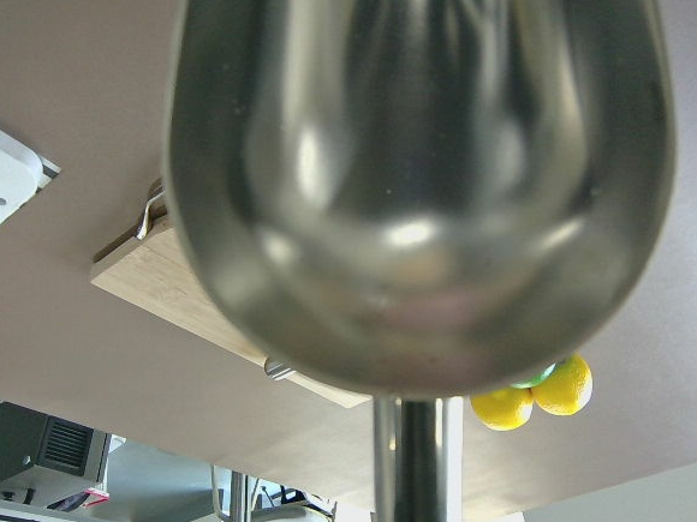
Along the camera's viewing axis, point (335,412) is 68.1 centimetres out.
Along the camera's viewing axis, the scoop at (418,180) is 8.1 centimetres out.
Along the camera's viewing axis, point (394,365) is 7.5 centimetres out.
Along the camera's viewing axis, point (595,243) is 9.0 centimetres out.
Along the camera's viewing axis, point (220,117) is 8.6 centimetres out.
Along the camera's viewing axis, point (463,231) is 8.0 centimetres out.
